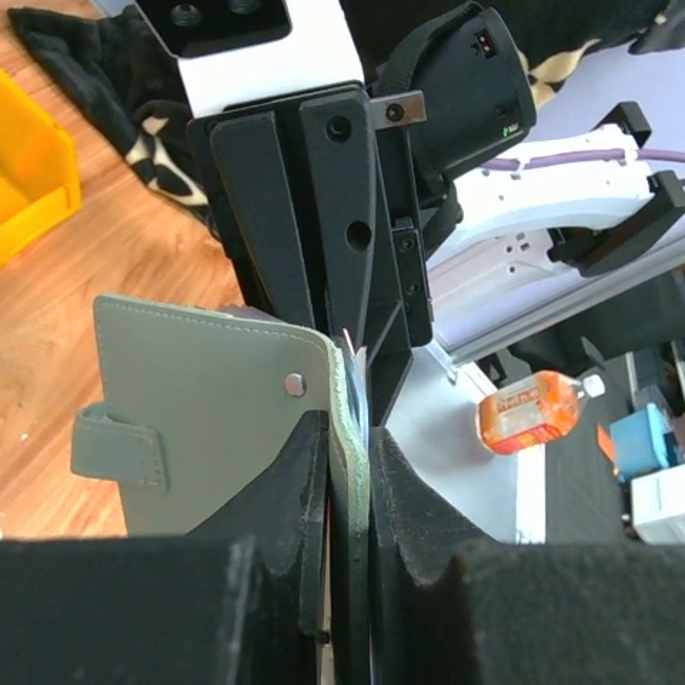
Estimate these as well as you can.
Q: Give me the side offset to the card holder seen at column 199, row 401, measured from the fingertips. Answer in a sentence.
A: To line the gripper up with the card holder seen at column 199, row 401, it needs to move 4.6 centimetres to the left.
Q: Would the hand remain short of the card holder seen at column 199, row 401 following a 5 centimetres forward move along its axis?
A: No
